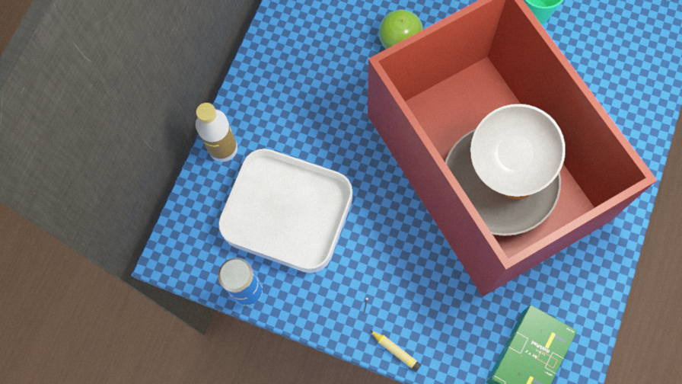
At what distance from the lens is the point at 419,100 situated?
1.404 metres

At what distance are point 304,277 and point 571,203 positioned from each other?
0.477 meters

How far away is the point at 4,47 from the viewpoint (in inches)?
92.40

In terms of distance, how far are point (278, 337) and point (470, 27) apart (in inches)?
43.13

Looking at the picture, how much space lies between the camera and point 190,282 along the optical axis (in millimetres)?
1315

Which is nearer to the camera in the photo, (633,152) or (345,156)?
(633,152)

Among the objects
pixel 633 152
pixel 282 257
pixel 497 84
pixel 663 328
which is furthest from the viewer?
pixel 663 328

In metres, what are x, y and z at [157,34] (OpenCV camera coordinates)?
(-0.272, -0.234, 1.152)

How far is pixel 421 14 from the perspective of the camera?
1.460 metres

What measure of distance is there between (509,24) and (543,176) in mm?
257

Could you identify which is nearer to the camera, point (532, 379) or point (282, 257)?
point (532, 379)

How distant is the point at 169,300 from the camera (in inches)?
65.40

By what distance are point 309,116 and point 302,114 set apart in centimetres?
1.3

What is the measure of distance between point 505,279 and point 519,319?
8.3cm

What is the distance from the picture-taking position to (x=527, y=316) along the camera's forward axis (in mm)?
1217

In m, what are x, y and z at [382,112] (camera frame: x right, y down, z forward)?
(0.069, -0.132, 1.282)

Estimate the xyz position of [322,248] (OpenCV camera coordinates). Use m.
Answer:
(-0.032, 0.097, 1.324)

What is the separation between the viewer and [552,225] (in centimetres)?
132.6

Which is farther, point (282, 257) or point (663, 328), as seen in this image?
point (663, 328)

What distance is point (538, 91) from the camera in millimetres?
1304

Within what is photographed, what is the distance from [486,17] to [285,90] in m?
0.384

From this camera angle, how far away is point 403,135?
1.234 meters

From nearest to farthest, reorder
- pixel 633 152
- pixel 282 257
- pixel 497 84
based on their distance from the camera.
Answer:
pixel 633 152, pixel 282 257, pixel 497 84
